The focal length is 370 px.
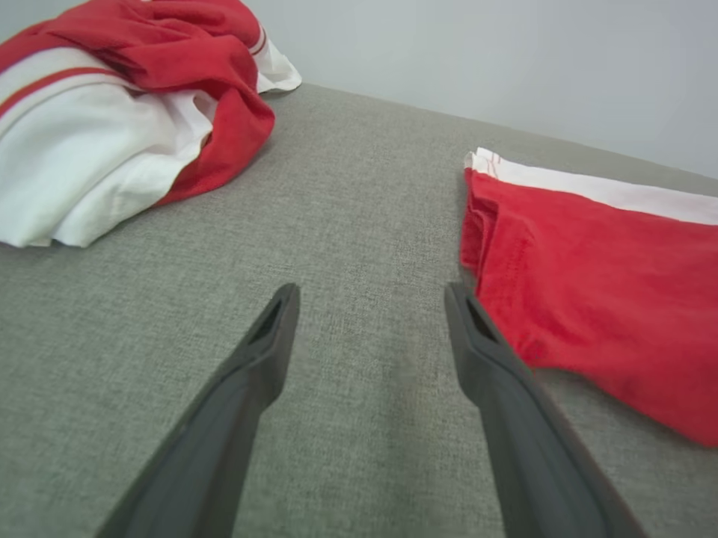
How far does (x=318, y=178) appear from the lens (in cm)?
21.9

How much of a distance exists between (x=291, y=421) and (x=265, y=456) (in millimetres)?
13

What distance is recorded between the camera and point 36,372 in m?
0.124

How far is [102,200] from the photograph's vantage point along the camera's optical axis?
160mm

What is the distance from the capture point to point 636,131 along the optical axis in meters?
0.497

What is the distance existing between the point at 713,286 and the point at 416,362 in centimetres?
15.7

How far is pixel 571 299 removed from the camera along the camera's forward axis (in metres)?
0.156

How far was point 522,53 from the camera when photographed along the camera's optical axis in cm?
46.9

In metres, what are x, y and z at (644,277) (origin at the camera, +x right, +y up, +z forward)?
(0.140, -0.004, 0.170)

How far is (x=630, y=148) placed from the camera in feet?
1.675

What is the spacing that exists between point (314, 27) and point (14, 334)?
19.63 inches

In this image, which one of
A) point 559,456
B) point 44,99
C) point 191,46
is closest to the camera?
point 559,456

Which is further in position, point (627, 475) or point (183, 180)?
point (183, 180)

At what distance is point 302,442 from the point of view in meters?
0.118

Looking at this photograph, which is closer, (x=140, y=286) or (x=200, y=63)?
(x=140, y=286)

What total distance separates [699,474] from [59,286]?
26.0 centimetres

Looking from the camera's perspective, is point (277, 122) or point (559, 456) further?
point (277, 122)

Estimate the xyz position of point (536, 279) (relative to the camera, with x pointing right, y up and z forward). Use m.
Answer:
(0.079, -0.005, 0.159)

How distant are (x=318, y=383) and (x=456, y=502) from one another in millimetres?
60

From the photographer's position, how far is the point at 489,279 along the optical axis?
0.518ft

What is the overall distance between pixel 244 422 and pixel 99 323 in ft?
0.338

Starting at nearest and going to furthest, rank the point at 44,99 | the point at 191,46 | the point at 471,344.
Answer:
the point at 471,344, the point at 44,99, the point at 191,46

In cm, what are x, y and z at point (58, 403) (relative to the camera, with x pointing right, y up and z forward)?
(-10.1, -4.5, 11.8)
